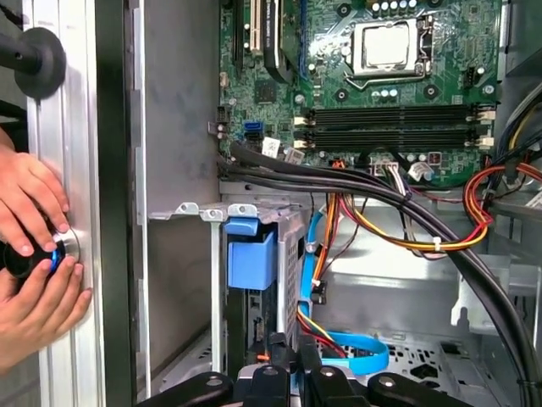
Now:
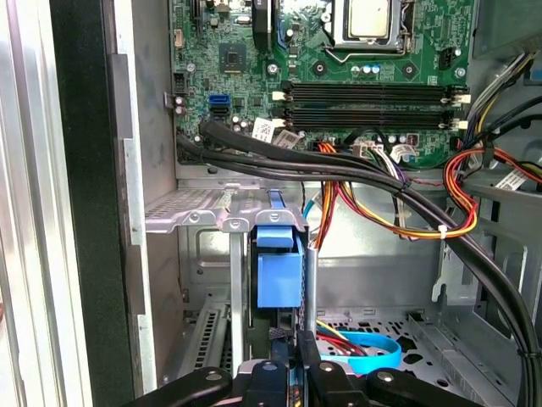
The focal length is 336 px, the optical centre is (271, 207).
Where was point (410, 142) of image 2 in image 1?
[432, 160]
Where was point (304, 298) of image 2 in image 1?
[273, 286]
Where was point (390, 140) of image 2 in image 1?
[409, 158]
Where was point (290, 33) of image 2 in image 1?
[311, 67]
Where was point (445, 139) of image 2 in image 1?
[475, 157]
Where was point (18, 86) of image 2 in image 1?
hidden
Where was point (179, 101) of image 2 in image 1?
[220, 128]
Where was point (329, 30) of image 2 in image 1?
[349, 62]
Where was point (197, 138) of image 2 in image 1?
[233, 158]
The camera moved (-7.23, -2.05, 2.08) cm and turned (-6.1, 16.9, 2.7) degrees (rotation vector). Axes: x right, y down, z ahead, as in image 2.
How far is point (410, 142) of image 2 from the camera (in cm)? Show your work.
Same point in image 1: (432, 160)
Lens distortion: small
With the camera's turn undone = (432, 160) rotated by (6.1, -16.9, -2.7) degrees = (321, 124)
Disparity in x = 321 − 410 = -89 px
Pixels from centre = 321 − 271 = 50 px
Depth = (focal length × move right − pixels from centre × move ahead) ÷ disparity = (336 × (-7.23) − 50 × 2.08) ÷ (-89) = (-2429.28 − 104) ÷ (-89) = -2533.28 ÷ (-89) = 28.5 cm
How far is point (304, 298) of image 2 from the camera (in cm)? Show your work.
Same point in image 1: (273, 286)
Lens distortion: small
With the camera's turn undone = (273, 286) rotated by (6.1, -16.9, -2.7) degrees = (175, 253)
Disparity in x = 175 − 304 = -129 px
Pixels from centre = 175 − 271 = -96 px
Depth = (focal length × move right − pixels from centre × move ahead) ÷ disparity = (336 × (-7.23) − (-96) × 2.08) ÷ (-129) = (-2429.28 − (-199.68)) ÷ (-129) = -2229.6 ÷ (-129) = 17.3 cm
